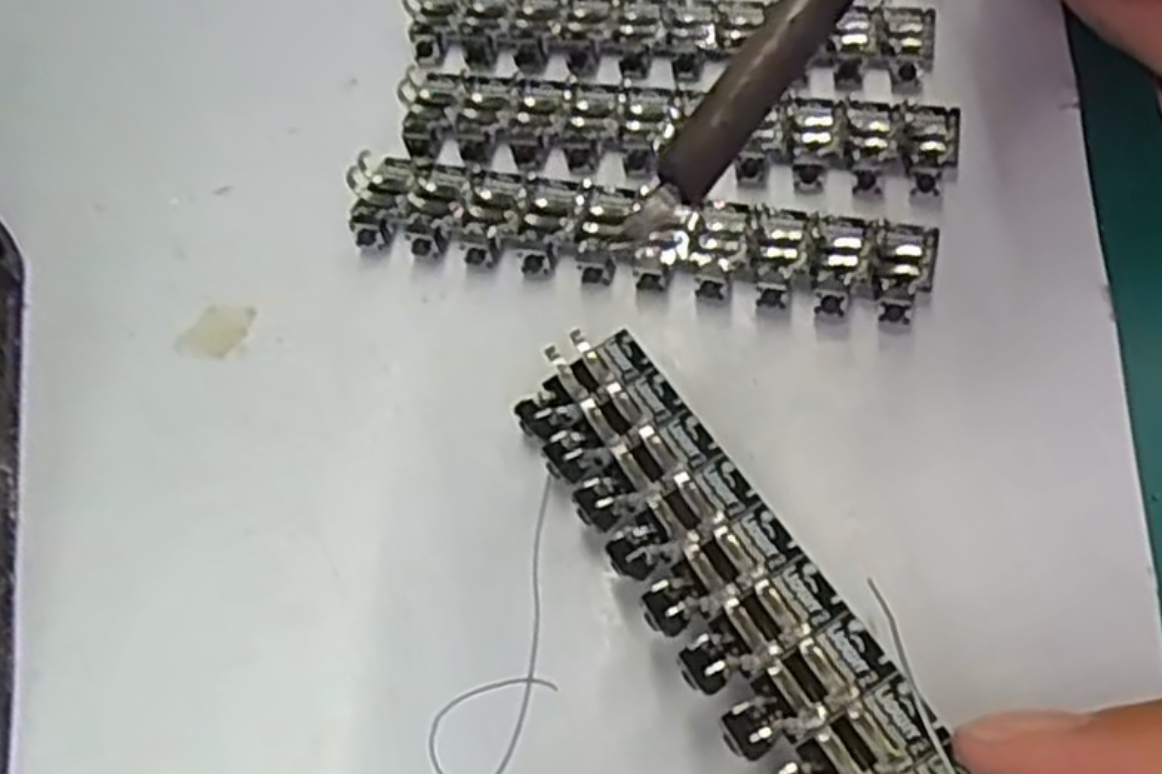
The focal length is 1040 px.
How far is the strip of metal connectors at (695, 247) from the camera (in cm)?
19.4
